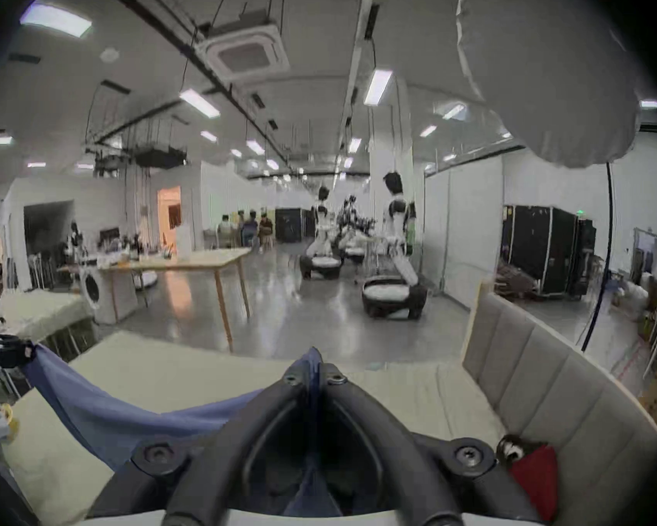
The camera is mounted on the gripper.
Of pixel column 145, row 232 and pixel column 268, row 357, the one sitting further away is pixel column 145, row 232.
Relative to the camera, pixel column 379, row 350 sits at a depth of 1.77m.
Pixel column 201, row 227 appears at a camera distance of 6.17m.
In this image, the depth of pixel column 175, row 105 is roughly 2.94m.
